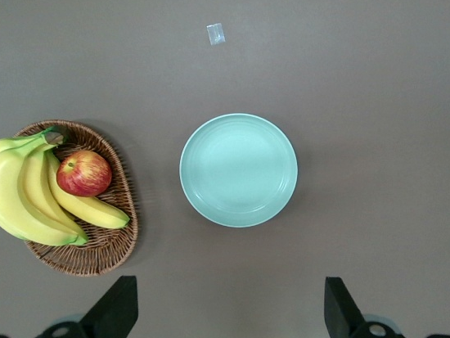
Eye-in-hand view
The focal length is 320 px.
Does the red-yellow apple appear somewhere other than left of the photo's centre?
No.
As seen from the camera, a string stretched from the gripper to the yellow banana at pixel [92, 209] would run in which direction, right or left?
Left.
If this photo were rotated 180 degrees, would the yellow banana end up left of centre?
No.
If this photo were printed on thin paper and viewed from the printed side, on which side would the red-yellow apple be: left or right?
Left.
